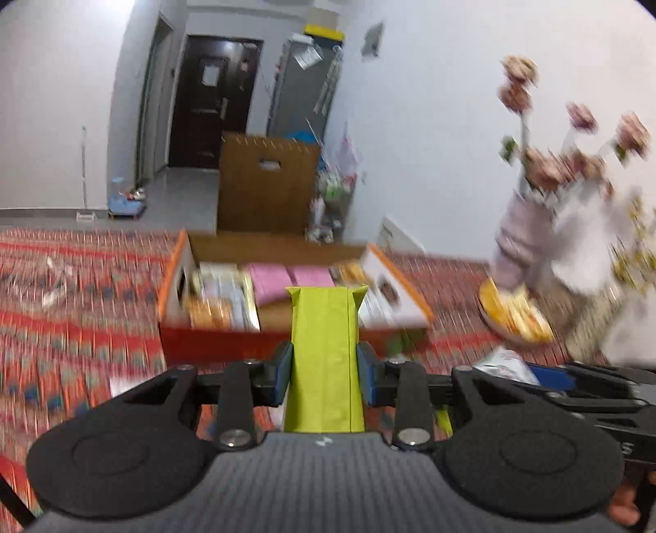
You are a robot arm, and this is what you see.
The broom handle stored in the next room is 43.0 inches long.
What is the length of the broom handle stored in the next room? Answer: The broom handle is 43.0 inches long.
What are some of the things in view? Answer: Green packet, open box of packets, vase of flowers, patterned rug, dark door, gripper
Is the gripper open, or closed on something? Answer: Closed on a packet
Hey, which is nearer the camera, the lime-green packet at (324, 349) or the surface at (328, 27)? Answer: The lime-green packet at (324, 349).
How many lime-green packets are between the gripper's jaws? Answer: One
